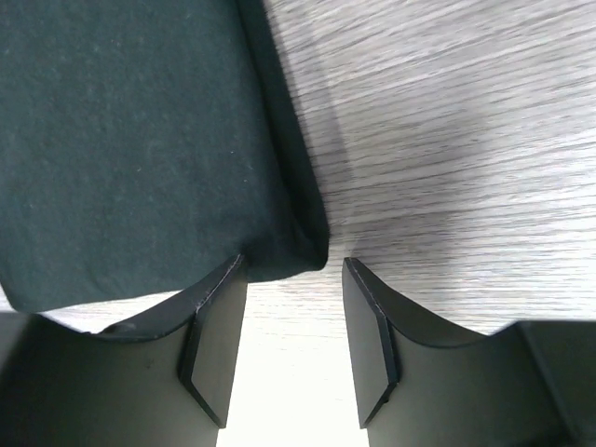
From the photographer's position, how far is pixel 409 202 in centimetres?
13.4

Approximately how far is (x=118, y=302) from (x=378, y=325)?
0.675 ft

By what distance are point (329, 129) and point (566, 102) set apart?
7.4 centimetres

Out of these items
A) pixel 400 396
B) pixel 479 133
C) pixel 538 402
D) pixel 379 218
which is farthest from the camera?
pixel 379 218

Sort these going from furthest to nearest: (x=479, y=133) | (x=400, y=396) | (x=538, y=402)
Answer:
(x=479, y=133) → (x=400, y=396) → (x=538, y=402)

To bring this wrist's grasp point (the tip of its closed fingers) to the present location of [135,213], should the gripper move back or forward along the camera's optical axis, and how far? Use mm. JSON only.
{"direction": "forward", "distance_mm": 43}

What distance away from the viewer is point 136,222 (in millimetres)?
194

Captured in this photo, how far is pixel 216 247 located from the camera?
172 mm

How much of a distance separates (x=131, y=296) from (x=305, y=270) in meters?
0.12

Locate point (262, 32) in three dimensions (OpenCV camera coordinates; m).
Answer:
(-0.014, -0.072, 0.136)

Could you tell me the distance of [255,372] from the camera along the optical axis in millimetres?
201

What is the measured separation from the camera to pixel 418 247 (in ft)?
0.45

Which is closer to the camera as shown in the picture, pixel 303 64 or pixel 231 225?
pixel 303 64

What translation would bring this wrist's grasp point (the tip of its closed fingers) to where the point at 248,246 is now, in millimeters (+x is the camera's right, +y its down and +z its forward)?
(-20, -8, 14)

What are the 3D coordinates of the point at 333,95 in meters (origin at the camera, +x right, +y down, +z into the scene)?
(0.013, -0.047, 0.134)

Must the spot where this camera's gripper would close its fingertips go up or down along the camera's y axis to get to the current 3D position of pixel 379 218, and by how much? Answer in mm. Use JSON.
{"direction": "up", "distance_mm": 20}

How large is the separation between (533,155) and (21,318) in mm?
129

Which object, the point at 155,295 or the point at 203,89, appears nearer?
the point at 203,89

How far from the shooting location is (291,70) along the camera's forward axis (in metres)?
0.14

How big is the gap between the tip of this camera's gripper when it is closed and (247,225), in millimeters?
29

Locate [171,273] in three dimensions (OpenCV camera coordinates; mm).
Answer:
(-67, 26, 191)

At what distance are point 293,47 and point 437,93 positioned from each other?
55 millimetres

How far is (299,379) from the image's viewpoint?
7.38 inches

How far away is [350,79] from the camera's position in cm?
12.9

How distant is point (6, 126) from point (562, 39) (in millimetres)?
280

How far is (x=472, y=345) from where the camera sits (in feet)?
0.14
